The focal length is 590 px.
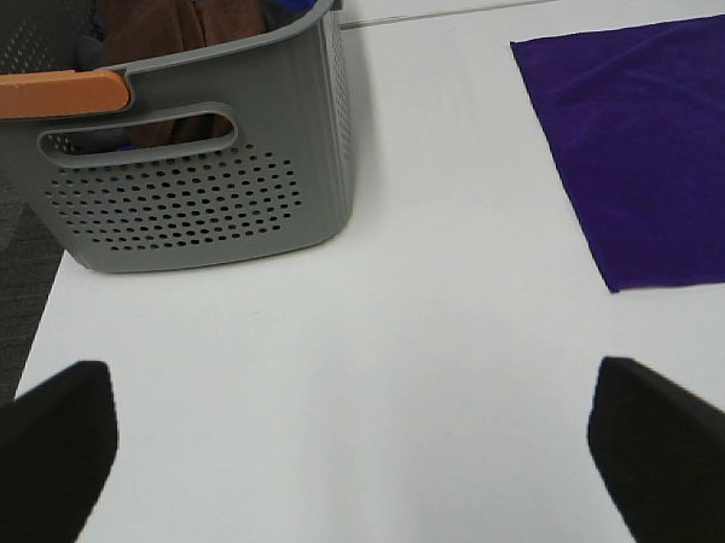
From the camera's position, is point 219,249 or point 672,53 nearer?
point 219,249

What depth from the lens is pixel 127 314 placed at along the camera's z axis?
18.36 inches

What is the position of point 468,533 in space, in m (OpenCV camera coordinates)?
(0.059, 0.145, 0.341)

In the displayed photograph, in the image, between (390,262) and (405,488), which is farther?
(390,262)

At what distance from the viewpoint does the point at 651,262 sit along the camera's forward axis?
1.428 ft

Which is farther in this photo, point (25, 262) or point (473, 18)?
point (25, 262)

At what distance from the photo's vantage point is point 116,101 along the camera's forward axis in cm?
33.4

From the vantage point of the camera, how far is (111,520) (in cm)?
36.9

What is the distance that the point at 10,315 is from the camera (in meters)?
1.55

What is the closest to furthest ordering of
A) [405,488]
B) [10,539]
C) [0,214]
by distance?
1. [10,539]
2. [405,488]
3. [0,214]

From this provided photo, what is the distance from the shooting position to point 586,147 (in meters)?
0.52

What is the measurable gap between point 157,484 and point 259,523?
72 millimetres

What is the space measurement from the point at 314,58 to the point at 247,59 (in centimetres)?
4.5

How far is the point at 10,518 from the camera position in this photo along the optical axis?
0.09m

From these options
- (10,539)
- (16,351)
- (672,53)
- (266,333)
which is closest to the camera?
(10,539)

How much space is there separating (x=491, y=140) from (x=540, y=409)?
261mm

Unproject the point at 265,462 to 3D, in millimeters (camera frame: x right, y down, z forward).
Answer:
(-61, 120, 380)

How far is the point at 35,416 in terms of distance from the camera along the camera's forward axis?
3.66 inches

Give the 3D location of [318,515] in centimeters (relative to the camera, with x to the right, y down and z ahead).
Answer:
(-2.6, 14.2, 35.6)

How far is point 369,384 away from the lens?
1.327 feet

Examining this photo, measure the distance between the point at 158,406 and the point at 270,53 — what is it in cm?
24.6

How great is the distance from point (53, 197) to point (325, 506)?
0.28 m

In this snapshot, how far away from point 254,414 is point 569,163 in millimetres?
329
